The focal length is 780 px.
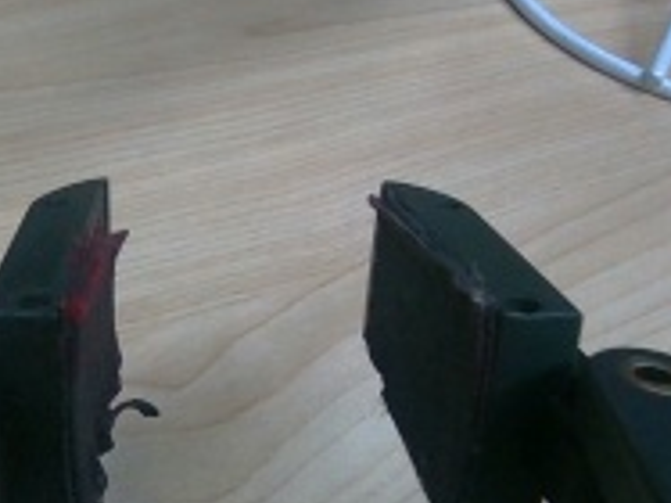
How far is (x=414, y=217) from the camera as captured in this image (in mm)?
99

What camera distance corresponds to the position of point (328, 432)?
165 mm

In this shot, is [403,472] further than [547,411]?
Yes

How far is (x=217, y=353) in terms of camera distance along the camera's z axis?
6.68 inches

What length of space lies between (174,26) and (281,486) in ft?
0.489

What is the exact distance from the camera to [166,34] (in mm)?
236

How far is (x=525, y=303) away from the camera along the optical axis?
82 mm

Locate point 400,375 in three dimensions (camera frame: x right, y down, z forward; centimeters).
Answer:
(0.7, 1.5, 10.1)

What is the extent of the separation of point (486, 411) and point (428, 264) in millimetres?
18

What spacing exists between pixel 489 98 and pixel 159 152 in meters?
0.104

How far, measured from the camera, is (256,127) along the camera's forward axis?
21.8 cm

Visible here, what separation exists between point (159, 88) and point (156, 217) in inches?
1.95

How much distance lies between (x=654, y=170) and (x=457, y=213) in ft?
0.528

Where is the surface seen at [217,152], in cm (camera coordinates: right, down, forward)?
(-3.2, -2.7, 20.8)

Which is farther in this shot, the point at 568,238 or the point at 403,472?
the point at 568,238

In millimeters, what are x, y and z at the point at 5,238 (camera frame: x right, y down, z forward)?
(-78, -3, 174)

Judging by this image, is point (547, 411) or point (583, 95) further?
point (583, 95)

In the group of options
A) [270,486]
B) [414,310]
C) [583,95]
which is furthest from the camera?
[583,95]

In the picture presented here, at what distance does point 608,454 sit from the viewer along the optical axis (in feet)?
0.234

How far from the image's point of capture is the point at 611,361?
78 millimetres

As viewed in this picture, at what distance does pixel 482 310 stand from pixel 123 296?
111 millimetres

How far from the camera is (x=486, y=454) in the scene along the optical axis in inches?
3.31

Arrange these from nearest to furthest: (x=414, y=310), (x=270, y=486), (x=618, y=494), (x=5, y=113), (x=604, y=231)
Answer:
1. (x=618, y=494)
2. (x=414, y=310)
3. (x=270, y=486)
4. (x=5, y=113)
5. (x=604, y=231)
